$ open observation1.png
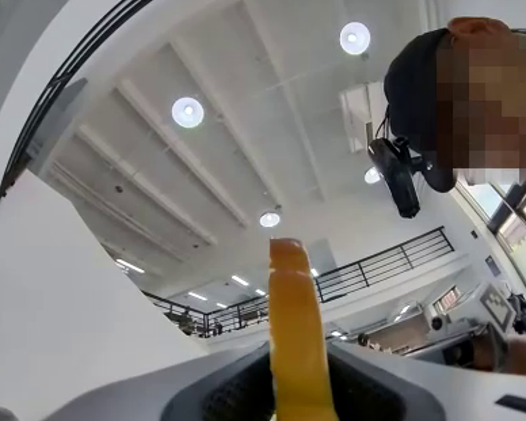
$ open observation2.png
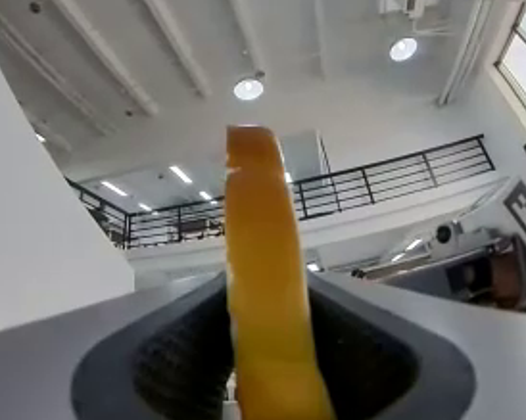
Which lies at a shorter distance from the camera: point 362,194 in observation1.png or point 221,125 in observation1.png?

Point 221,125 in observation1.png is closest.

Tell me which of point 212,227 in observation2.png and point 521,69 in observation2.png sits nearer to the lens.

Point 521,69 in observation2.png is nearer the lens.

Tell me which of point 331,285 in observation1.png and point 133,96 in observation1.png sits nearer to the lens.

I'd say point 133,96 in observation1.png.

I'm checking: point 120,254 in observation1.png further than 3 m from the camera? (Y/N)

Y

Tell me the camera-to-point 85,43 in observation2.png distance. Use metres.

4.5 m or so.

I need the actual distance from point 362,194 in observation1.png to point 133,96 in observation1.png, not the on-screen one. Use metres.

About 6.7 m.

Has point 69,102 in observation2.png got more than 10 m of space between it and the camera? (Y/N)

N

